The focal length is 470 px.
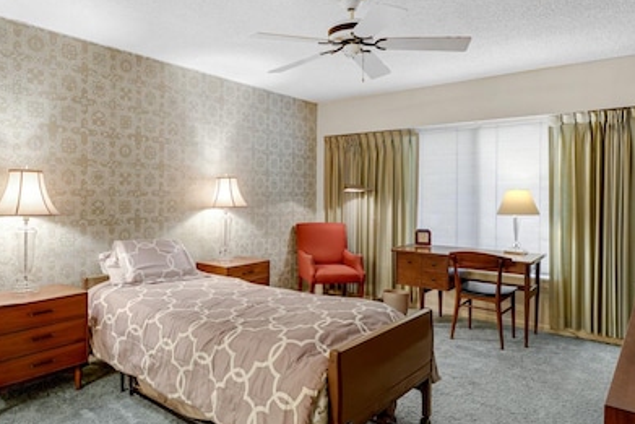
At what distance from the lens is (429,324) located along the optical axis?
275 cm

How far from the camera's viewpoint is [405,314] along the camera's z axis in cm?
287

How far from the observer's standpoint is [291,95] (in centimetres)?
568

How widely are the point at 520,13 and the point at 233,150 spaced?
114 inches

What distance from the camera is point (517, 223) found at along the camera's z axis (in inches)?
198

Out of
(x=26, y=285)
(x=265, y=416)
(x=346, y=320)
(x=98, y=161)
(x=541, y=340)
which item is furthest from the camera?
(x=541, y=340)

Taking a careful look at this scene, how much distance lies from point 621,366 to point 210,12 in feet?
9.71

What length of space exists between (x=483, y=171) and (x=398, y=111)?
1.18 m

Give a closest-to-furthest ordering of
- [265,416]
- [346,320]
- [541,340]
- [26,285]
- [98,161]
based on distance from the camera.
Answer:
[265,416] < [346,320] < [26,285] < [98,161] < [541,340]

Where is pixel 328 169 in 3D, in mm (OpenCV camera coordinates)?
(127, -553, 6132)

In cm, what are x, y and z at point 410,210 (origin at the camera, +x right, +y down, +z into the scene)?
(106, -2, 556)

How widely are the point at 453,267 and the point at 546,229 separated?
3.85ft

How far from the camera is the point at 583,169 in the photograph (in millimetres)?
4529

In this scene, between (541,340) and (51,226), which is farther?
(541,340)

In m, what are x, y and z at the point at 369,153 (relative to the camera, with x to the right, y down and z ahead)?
(0.62, -0.72, 5.79)

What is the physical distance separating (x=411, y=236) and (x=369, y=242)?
0.53 m

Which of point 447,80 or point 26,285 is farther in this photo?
point 447,80

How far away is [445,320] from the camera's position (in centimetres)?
509

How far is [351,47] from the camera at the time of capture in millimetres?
2853

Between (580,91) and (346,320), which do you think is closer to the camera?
(346,320)

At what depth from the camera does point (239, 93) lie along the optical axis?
503cm

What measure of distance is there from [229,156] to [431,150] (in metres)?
2.33

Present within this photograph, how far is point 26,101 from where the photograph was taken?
3263 millimetres
